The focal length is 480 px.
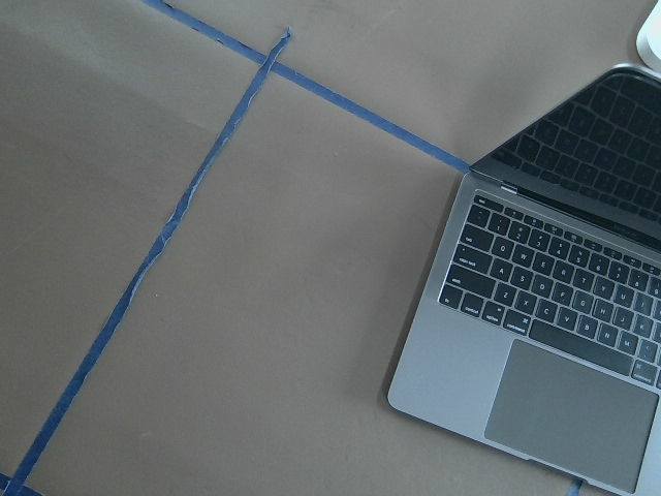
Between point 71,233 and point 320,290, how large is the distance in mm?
208

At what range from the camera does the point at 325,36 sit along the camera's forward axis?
0.44 m

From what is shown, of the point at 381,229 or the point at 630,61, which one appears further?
the point at 630,61

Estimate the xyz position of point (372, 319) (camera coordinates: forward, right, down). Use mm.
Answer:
(402, 35, 58)

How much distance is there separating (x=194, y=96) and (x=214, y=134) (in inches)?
1.52

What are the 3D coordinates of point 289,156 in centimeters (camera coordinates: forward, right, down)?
(41.7, -3.6, -8.2)

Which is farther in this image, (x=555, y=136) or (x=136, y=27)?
(x=136, y=27)

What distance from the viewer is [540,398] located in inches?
15.83

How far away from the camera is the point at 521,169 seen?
15.16 inches

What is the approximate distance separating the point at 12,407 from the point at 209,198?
0.22m

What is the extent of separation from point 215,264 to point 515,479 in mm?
304

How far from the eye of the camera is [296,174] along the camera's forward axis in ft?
1.36

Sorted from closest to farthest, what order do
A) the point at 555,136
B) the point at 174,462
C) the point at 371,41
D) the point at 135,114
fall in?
the point at 555,136, the point at 174,462, the point at 135,114, the point at 371,41

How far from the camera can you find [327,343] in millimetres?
395

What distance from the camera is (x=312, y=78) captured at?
42.9 centimetres

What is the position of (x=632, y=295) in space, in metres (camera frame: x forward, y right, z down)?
(0.422, 0.266, 0.039)

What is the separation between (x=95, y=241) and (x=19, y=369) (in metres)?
0.11

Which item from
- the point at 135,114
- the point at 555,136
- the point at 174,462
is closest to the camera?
the point at 555,136

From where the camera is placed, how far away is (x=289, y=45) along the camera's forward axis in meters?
0.43

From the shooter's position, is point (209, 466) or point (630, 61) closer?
point (209, 466)

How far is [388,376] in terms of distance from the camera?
39.6 cm

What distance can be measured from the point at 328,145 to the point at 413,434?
0.832 feet

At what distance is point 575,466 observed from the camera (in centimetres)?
39.6
